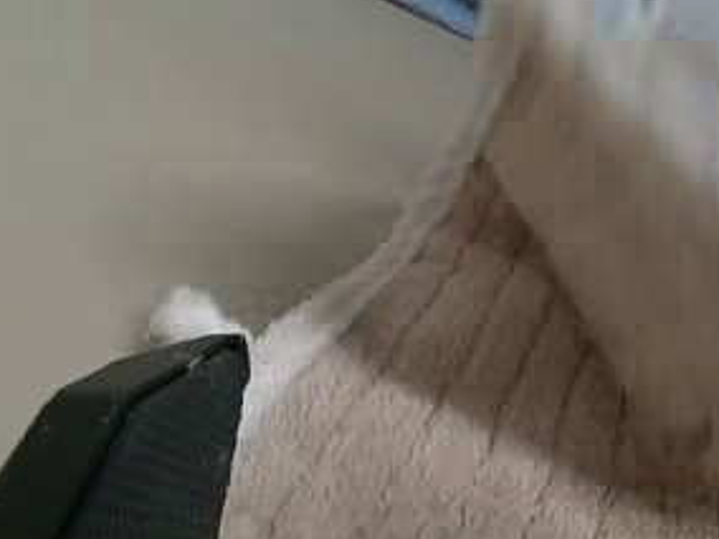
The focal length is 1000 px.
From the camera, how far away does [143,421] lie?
0.078m

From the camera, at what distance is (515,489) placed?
188 millimetres

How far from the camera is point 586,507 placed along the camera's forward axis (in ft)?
0.620

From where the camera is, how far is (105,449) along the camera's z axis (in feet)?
0.239

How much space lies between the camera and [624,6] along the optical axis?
0.456 meters

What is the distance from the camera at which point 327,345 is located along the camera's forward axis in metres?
0.208

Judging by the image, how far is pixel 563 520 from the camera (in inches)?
7.28

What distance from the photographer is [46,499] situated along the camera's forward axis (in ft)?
0.223
